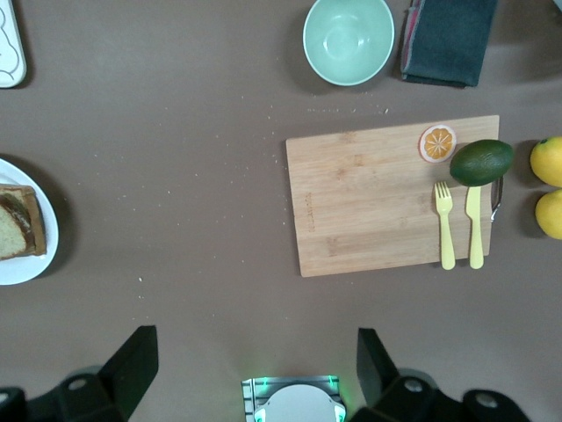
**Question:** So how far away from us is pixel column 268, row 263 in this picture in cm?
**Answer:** 59.8 centimetres.

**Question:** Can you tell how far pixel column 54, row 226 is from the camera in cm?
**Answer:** 54.1 centimetres.

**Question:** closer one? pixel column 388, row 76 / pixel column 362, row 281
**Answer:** Pixel column 388, row 76.

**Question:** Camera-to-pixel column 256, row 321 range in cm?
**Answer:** 63.6 centimetres.

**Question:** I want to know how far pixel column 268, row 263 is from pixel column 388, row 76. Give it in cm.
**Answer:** 35.8 centimetres.

